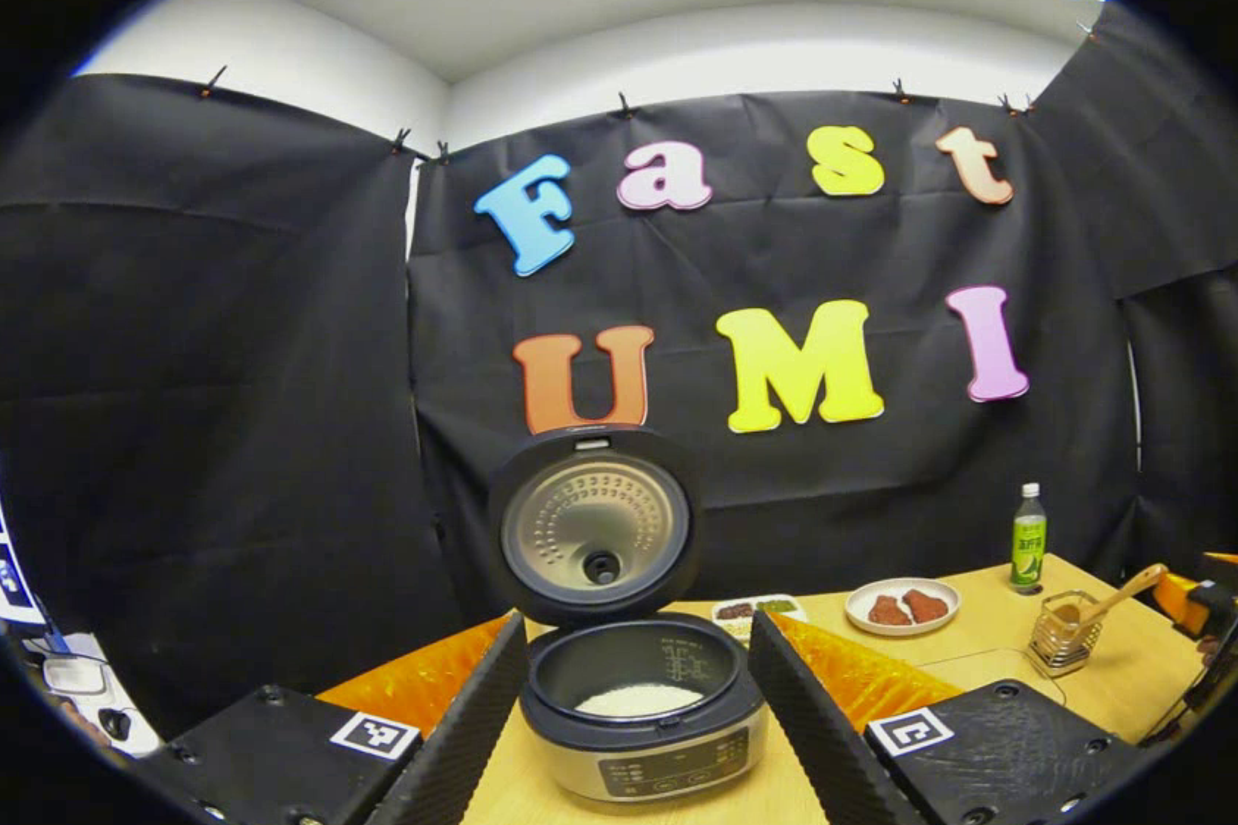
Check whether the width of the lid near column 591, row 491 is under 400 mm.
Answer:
yes
